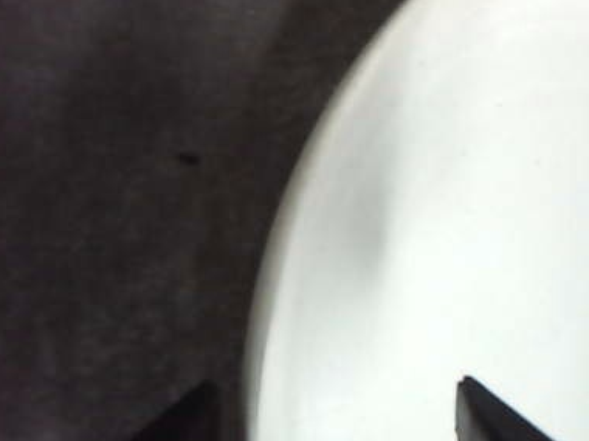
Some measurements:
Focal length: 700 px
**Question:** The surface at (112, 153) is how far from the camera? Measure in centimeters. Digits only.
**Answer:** 12.4

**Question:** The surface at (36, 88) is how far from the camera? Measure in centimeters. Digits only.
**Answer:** 11.7

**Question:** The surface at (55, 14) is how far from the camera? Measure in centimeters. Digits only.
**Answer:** 11.7

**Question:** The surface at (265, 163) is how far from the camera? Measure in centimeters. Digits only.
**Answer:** 13.8

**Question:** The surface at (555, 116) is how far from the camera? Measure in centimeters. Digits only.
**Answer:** 16.9

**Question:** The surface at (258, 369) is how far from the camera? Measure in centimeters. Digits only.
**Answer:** 13.6

